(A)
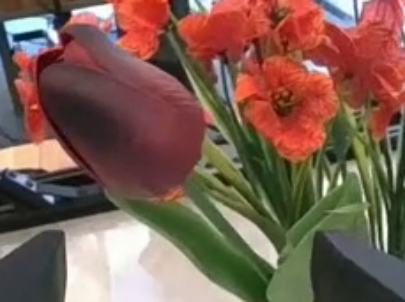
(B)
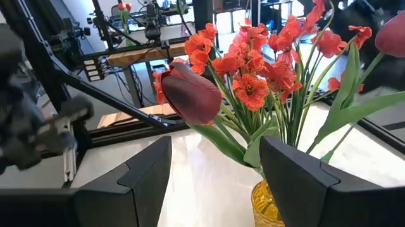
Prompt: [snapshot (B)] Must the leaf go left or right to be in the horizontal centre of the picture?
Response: left

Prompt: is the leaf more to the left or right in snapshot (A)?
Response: right

